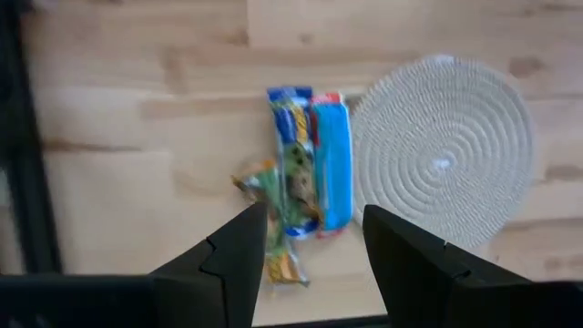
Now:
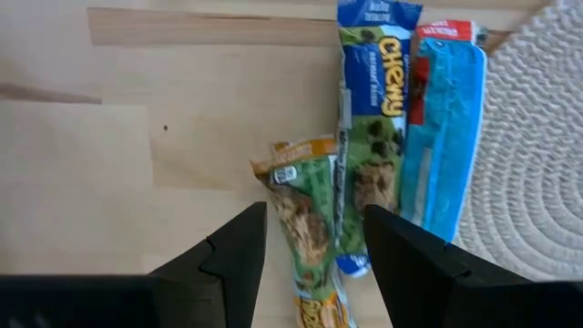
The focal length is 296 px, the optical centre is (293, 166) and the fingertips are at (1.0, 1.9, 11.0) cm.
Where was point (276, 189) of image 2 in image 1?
[245, 190]
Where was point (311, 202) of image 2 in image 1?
[266, 196]
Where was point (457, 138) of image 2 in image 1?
[338, 152]
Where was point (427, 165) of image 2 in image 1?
[325, 167]
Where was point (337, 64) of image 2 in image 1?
[270, 119]
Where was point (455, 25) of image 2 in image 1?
[330, 95]
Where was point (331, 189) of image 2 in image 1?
[277, 187]
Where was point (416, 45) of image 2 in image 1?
[311, 107]
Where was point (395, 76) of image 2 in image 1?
[302, 124]
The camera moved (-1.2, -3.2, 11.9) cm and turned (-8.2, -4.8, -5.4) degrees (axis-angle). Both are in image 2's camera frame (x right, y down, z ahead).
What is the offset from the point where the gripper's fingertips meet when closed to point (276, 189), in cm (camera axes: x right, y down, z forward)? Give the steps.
Same point in image 1: (245, 190)
Lens distortion: small
With the camera's turn undone = (245, 190) rotated by (8.2, 4.8, 5.4) degrees = (270, 144)
Shift in y = 144 - 189 = -45 px
Pixels from centre = 144 - 166 = -22 px
Depth = (focal length · move down - pixels from centre · move ahead) / shift = (296 · (-3.2) - (-22) · 11.9) / (-45) = (-947.2 - (-261.8)) / (-45) = -685.4 / (-45) = 15.2 cm
Right of the camera = (x - centre x) · depth / focal length = (276 - 293) · 15.2 / 296 = -0.9 cm
Down from the camera = (y - centre y) · depth / focal length = (189 - 166) · 15.2 / 296 = 1.2 cm
From the fingertips = (right, down, depth) - fingertips = (-0.9, 1.2, 15.2) - (1.0, 1.9, 11.0) = (-1.9, -0.7, 4.2) cm
Is that point where the fingertips would close? no
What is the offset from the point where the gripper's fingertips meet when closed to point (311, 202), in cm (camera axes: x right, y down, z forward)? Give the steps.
Same point in image 1: (266, 196)
Lens distortion: small
With the camera's turn undone = (266, 196) rotated by (8.2, 4.8, 5.4) degrees = (290, 152)
Shift in y = 152 - 202 = -50 px
Pixels from centre = 152 - 166 = -14 px
Depth = (focal length · move down - pixels from centre · move ahead) / shift = (296 · (-3.2) - (-14) · 11.9) / (-50) = (-947.2 - (-166.6)) / (-50) = -780.6 / (-50) = 15.6 cm
Right of the camera = (x - centre x) · depth / focal length = (311 - 293) · 15.6 / 296 = 0.9 cm
Down from the camera = (y - centre y) · depth / focal length = (202 - 166) · 15.6 / 296 = 1.9 cm
From the fingertips = (right, down, depth) - fingertips = (0.9, 1.9, 15.6) - (1.0, 1.9, 11.0) = (-0.1, 0.0, 4.6) cm
Is that point where the fingertips would close? no
